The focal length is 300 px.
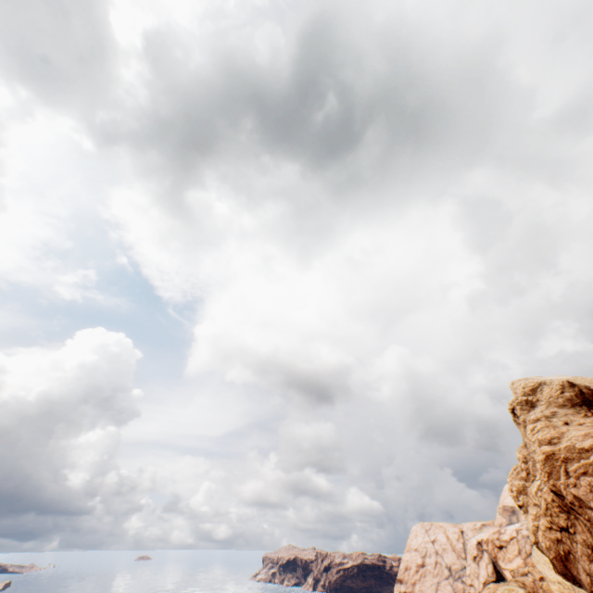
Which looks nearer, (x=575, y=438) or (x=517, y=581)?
(x=575, y=438)

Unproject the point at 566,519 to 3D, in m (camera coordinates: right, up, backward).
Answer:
(23.47, -19.36, -25.77)

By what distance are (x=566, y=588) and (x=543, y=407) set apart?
56.1 m

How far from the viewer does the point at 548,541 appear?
26.8 meters

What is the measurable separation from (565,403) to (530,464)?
958 centimetres

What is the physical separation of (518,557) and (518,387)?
7414 centimetres

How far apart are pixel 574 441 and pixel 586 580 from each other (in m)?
10.5

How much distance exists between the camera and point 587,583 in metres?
24.2

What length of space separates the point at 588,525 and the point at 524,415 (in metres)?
16.0

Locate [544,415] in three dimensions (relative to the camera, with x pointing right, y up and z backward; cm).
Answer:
(3025, -1453, -3619)

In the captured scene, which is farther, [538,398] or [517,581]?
[517,581]

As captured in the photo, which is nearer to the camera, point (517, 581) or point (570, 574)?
point (570, 574)

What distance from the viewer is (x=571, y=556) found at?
25.2 metres

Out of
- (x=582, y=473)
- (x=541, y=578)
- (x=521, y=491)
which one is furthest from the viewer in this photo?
(x=541, y=578)

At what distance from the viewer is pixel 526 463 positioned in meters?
32.4

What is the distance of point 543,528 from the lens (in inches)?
1078

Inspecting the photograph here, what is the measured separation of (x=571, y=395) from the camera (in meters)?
35.6

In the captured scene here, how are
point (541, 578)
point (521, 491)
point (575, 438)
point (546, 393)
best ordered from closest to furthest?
1. point (575, 438)
2. point (521, 491)
3. point (546, 393)
4. point (541, 578)

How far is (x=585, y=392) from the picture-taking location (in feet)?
115

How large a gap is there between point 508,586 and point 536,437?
6927cm

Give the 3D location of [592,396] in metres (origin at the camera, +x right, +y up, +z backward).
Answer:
(34.63, -11.65, -34.69)

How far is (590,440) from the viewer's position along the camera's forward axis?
26.0m

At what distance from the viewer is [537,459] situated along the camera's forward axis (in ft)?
92.1
